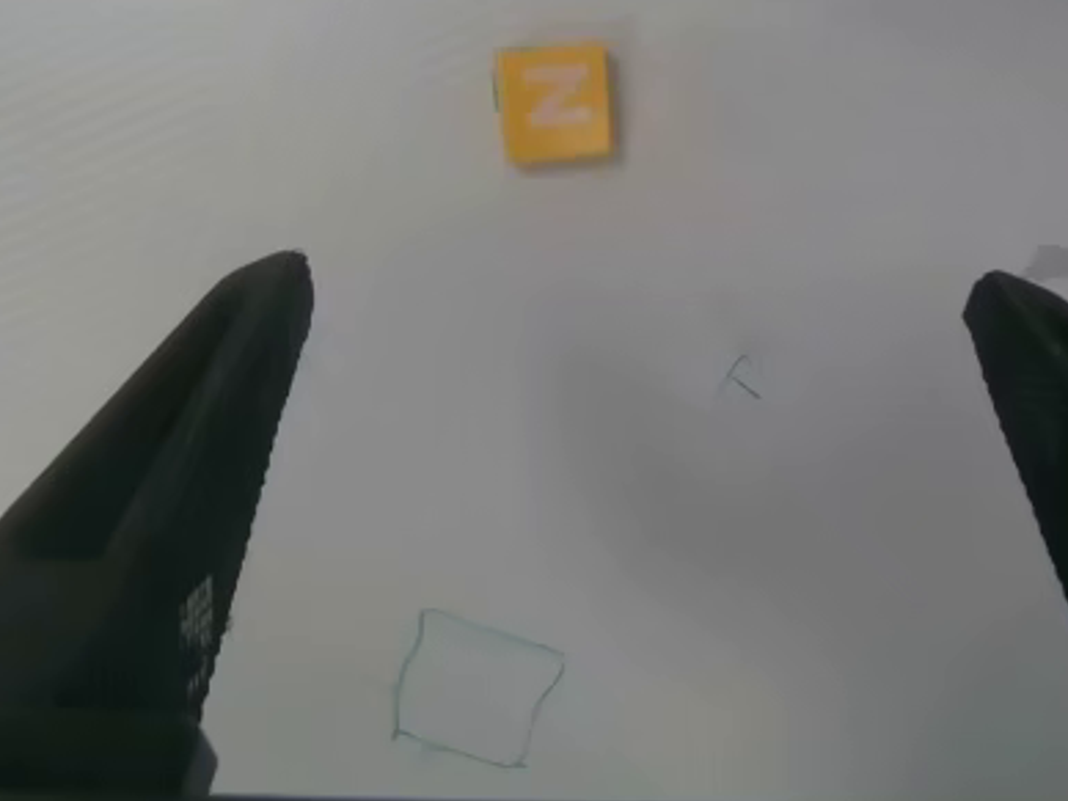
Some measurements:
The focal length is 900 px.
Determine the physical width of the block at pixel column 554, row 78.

1.2 in

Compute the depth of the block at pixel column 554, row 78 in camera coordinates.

9.4 in

